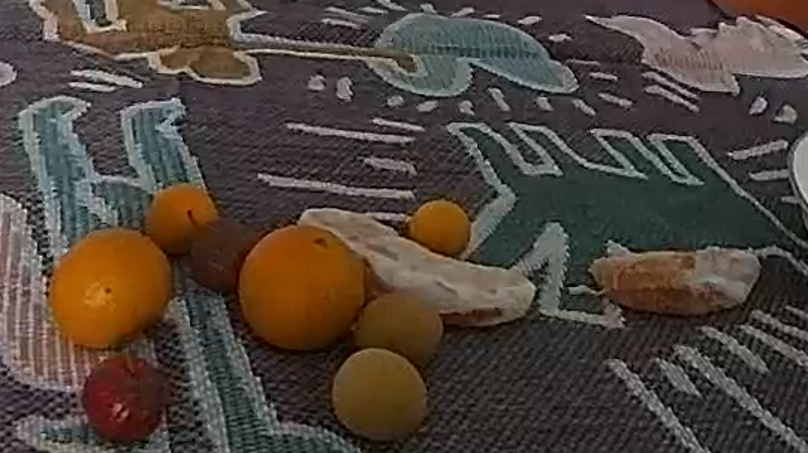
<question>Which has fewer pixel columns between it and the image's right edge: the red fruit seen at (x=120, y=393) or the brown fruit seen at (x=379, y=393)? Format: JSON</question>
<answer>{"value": "the brown fruit"}</answer>
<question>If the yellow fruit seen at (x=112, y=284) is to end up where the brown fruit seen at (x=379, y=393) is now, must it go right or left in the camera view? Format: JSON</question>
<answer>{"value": "right"}</answer>
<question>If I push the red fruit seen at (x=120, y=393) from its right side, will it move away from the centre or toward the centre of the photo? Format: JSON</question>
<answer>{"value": "away from the centre"}</answer>
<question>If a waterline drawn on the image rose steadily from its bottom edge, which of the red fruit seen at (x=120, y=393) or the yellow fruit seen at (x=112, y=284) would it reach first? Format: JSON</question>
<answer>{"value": "the red fruit"}</answer>
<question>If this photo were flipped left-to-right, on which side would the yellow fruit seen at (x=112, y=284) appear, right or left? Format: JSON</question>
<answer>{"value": "right"}</answer>
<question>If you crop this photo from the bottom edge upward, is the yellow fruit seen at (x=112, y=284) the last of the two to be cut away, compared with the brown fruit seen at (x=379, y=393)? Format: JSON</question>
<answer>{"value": "yes"}</answer>
